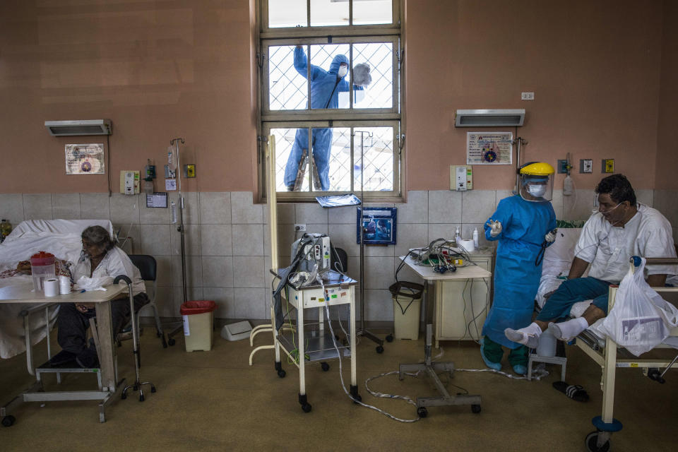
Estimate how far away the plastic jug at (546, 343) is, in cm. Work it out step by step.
Edges: (548, 329), (548, 357)
True size ≈ 19.0 cm
Apparent size = 357 - 329 = 28 px
Focal length ≈ 410 px
Depth = focal length × true size / apparent size = 410 × 19.0 / 28 = 278.2 cm
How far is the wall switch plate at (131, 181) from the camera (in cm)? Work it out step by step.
Edges: (129, 170), (129, 195)
True size ≈ 22.8 cm
Apparent size = 195 - 170 = 25 px
Depth = focal length × true size / apparent size = 410 × 22.8 / 25 = 373.9 cm
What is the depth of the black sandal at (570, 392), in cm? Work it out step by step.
Edges: (552, 384), (589, 397)
True size ≈ 24.3 cm
Apparent size = √((589 - 552)² + (397 - 384)²) = 39 px
Depth = focal length × true size / apparent size = 410 × 24.3 / 39 = 255.5 cm
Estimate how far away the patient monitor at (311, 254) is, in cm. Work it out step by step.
Edges: (291, 252), (331, 252)
True size ≈ 25.8 cm
Apparent size = 331 - 291 = 40 px
Depth = focal length × true size / apparent size = 410 × 25.8 / 40 = 264.4 cm
